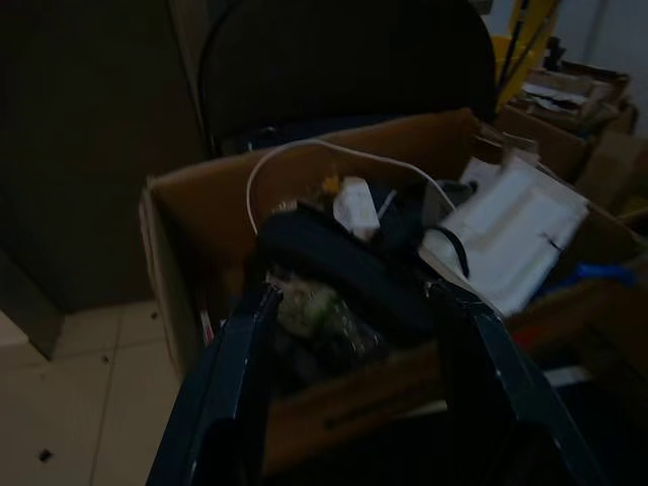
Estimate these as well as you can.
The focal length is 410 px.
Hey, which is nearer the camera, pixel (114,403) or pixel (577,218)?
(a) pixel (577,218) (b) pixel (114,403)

(a)

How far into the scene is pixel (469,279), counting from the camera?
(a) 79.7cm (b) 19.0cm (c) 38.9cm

(c)

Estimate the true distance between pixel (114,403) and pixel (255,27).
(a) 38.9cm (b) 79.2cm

(b)

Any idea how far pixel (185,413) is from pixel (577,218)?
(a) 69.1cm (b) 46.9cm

(b)

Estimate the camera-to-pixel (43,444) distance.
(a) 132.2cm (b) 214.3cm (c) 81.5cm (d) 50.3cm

(c)

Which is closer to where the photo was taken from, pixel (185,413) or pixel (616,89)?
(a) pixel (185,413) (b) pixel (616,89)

(a)

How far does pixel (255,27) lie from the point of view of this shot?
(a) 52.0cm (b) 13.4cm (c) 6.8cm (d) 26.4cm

(a)

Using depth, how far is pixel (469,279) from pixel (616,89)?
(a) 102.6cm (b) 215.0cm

(a)

